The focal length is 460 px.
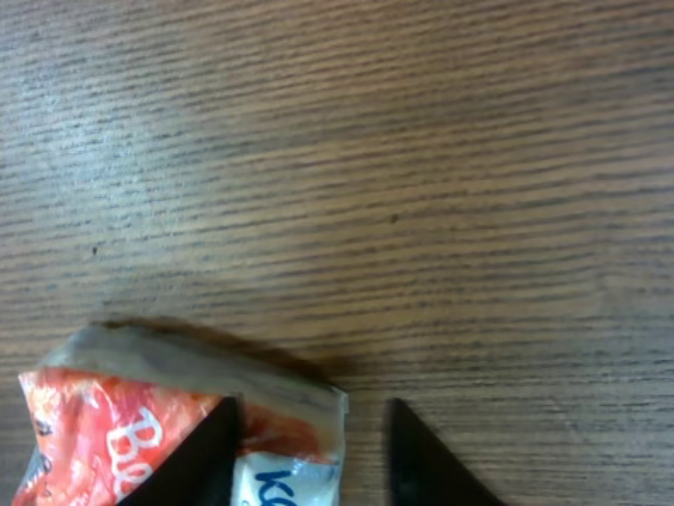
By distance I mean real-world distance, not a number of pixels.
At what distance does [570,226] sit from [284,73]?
0.234 ft

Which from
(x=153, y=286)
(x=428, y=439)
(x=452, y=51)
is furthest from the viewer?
(x=153, y=286)

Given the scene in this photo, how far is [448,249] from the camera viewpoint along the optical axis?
10.5 cm

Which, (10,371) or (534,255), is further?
(10,371)

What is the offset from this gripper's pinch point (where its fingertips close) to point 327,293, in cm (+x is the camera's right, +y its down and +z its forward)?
(0.3, -2.5, 1.6)

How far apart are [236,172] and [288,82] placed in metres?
0.024

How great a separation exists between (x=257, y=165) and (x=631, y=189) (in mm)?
81

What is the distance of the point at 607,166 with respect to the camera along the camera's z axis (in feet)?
0.319

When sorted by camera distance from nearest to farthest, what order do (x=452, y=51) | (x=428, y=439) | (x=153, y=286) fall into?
(x=428, y=439), (x=452, y=51), (x=153, y=286)

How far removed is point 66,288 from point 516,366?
0.117 meters

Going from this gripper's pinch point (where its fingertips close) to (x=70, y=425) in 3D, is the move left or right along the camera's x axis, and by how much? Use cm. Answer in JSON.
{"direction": "left", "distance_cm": 5.3}

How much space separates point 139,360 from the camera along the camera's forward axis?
0.103 meters

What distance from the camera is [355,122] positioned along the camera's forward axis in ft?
0.334

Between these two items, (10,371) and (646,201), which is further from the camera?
(10,371)

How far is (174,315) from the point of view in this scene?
117mm

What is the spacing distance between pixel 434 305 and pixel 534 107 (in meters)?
0.048

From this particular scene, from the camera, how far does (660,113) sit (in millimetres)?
94

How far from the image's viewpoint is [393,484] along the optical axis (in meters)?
0.087

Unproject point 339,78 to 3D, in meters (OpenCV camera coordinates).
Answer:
(0.000, -0.039, 0.100)

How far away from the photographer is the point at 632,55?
0.093 m

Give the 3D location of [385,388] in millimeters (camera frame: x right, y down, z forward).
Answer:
(12, 34, 114)

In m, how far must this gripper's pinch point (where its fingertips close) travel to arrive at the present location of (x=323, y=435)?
0.007

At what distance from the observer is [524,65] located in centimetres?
9.5

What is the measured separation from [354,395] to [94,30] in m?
0.109

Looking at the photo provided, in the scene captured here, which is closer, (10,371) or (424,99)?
(424,99)

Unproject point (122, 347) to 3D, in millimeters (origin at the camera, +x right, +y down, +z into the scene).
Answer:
(-52, 23, 108)

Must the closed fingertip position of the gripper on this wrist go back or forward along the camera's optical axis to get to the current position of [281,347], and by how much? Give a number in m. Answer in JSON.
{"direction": "forward", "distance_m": 0.021}
